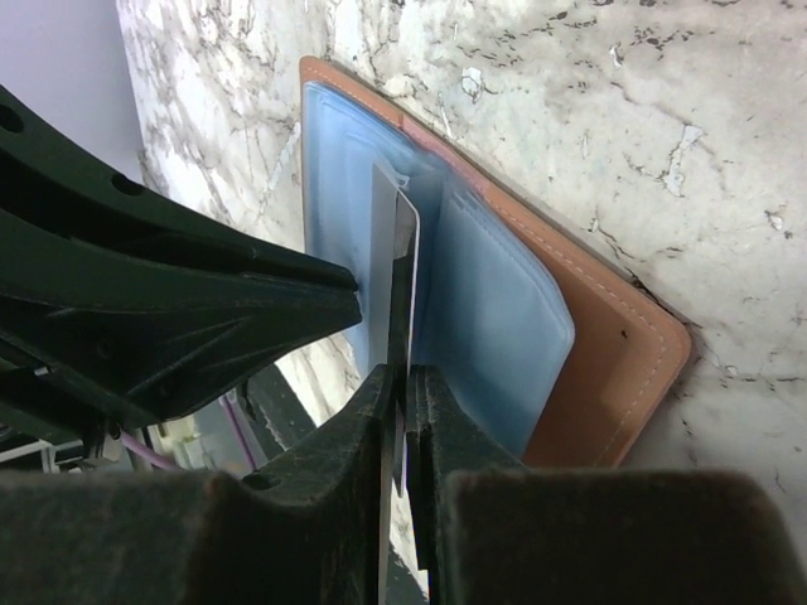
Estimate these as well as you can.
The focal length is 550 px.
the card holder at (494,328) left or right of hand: right
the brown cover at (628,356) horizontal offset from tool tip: 5 cm right
